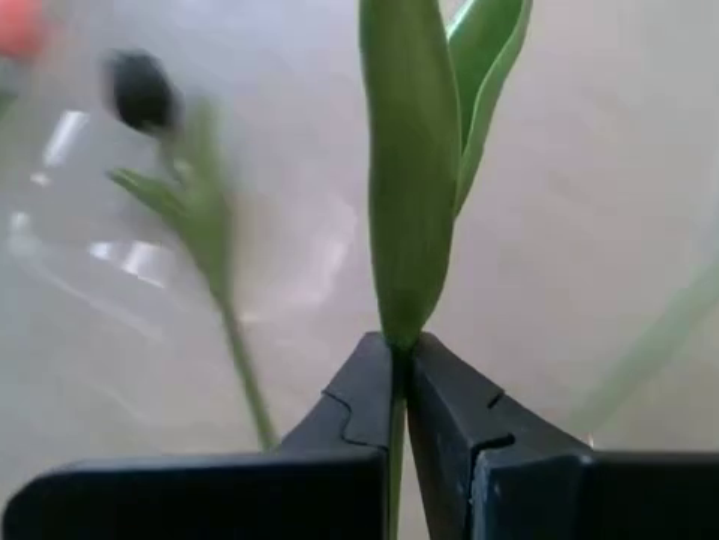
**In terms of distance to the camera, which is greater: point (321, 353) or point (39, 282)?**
point (39, 282)

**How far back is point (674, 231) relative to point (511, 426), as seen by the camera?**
~12.3 cm

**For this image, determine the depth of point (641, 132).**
~20.1 cm

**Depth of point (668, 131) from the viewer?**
~19.8 cm

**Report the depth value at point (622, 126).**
~20.4 cm

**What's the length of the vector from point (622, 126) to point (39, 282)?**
~32.4 cm

